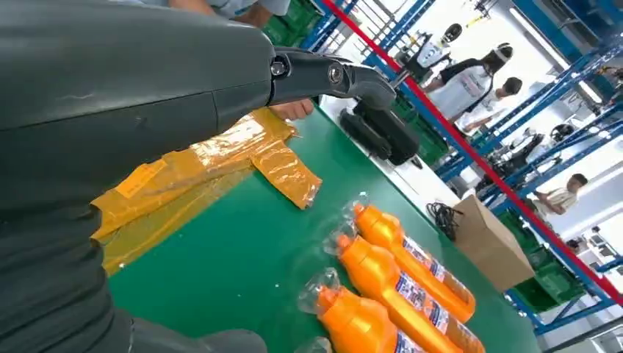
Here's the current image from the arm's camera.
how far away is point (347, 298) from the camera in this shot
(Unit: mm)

about 379 mm

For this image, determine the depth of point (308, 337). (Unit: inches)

about 14.7 in

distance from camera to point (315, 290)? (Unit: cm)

about 37.9 cm

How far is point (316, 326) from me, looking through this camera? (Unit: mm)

about 392 mm

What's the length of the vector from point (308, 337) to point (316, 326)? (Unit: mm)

about 21 mm

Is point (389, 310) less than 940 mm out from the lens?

yes

